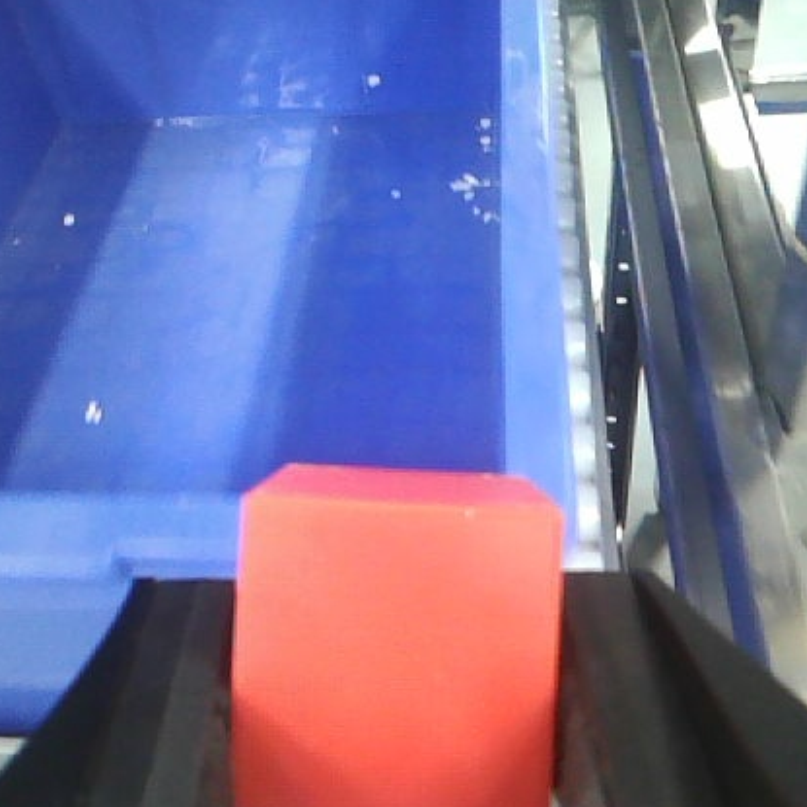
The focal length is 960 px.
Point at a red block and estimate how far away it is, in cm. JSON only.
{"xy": [397, 592], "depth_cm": 9.5}
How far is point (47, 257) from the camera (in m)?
0.60
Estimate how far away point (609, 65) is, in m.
0.69
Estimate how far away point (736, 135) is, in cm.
60.2
